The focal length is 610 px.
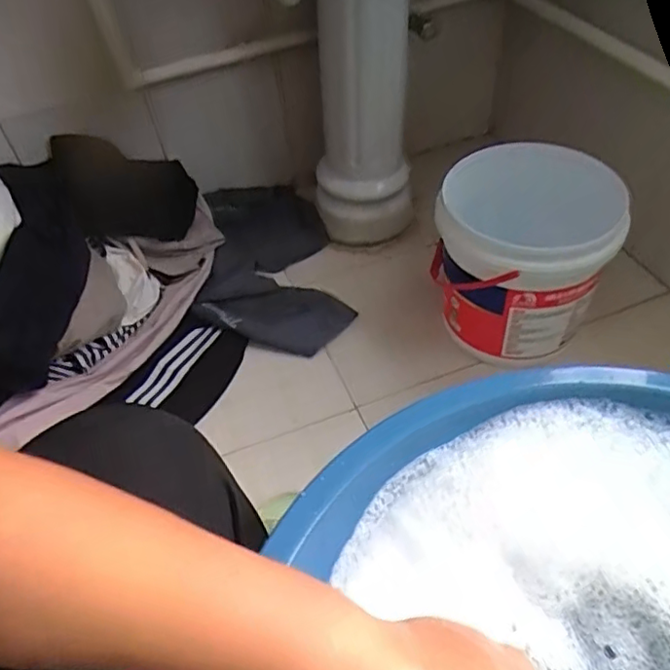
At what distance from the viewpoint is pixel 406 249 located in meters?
1.214

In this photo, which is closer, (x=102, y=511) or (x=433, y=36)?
(x=102, y=511)

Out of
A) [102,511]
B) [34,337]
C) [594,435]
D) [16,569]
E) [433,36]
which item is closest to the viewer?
[16,569]

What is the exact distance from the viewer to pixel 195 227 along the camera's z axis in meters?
1.098

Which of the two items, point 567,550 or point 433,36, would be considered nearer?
point 567,550

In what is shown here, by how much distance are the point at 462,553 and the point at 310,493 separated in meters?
0.106

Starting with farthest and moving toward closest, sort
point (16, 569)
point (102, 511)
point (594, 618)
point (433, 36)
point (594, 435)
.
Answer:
point (433, 36) > point (594, 435) > point (594, 618) > point (102, 511) > point (16, 569)

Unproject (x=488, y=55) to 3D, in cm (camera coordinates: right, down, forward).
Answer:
(31.1, -56.7, 123.0)

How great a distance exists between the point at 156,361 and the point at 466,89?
2.741 feet

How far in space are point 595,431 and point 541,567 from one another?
0.339 ft

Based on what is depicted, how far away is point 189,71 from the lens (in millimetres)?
1015

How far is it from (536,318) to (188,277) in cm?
59.3

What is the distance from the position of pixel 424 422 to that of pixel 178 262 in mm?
754

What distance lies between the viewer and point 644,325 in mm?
1013

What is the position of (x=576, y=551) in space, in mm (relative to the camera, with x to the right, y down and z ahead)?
(159, 142, 398)

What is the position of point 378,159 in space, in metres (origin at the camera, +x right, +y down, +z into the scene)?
(0.076, -0.309, 1.069)

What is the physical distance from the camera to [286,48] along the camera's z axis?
1130 mm

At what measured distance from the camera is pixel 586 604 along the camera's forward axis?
391 millimetres

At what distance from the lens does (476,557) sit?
1.292 feet

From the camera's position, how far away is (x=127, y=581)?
25.7 centimetres

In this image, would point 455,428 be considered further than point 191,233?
No

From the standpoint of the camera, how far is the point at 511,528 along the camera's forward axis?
15.73 inches

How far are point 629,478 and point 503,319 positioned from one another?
50.7cm
